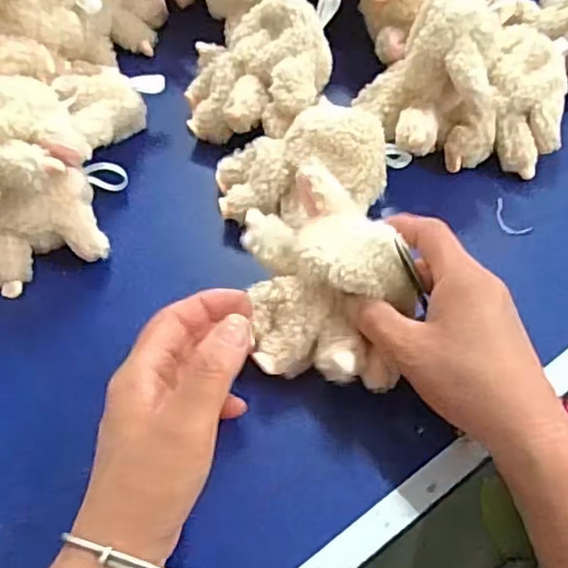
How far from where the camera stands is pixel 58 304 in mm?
443

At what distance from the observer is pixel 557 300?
41.4 centimetres

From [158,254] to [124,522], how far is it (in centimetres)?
22.4

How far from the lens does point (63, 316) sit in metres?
0.436

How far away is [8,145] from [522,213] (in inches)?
13.59

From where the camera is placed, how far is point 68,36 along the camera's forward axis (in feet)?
1.616

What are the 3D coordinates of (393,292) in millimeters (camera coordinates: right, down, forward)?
(62, 5, 359)

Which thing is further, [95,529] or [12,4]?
[12,4]

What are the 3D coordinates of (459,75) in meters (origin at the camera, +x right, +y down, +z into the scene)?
(0.117, -0.138, 0.426)

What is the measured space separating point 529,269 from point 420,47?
0.550 feet

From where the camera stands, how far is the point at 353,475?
0.360 m

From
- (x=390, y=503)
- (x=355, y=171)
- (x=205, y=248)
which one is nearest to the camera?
(x=390, y=503)

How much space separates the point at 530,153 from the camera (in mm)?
462

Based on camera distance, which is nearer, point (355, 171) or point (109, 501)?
point (109, 501)

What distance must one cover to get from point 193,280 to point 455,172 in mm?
210

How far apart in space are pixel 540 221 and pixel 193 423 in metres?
0.300

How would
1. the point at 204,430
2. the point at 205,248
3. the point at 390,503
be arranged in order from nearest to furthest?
the point at 204,430, the point at 390,503, the point at 205,248

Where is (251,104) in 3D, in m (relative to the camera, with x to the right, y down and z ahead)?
(-0.023, -0.129, 0.471)

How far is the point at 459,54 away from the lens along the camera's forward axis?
42.3 cm

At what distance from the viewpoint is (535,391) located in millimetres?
305

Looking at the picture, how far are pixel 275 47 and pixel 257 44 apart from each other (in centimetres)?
1.7

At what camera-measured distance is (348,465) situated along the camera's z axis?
0.364m

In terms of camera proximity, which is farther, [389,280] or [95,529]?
[389,280]
